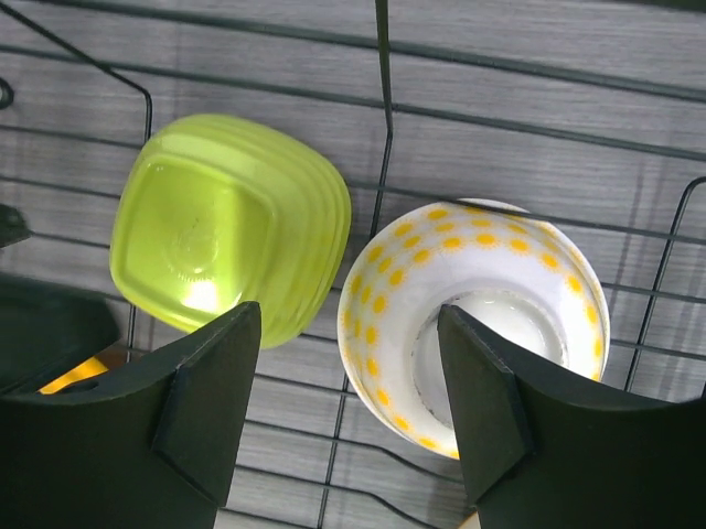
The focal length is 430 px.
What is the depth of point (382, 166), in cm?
22.0
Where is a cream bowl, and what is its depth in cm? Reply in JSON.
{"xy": [505, 267], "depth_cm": 15.4}
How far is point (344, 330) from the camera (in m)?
0.19
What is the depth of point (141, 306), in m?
0.17
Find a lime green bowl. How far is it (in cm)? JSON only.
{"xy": [234, 215], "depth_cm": 15.9}
